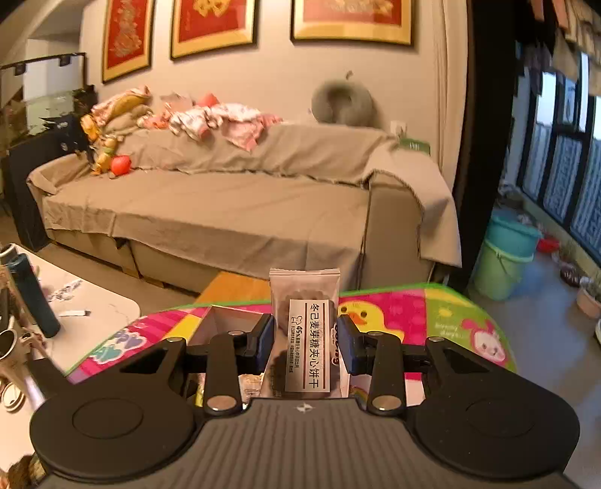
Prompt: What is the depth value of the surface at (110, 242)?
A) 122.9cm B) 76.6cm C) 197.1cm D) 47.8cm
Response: A)

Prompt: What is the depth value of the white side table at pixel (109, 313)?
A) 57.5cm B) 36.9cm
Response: A)

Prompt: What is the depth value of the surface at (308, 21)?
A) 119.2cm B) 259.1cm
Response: A)

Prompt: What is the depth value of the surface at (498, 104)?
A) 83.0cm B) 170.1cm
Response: A)

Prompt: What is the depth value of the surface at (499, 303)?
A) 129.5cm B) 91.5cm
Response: A)

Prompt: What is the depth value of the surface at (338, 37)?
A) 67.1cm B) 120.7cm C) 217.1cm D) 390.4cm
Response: B)

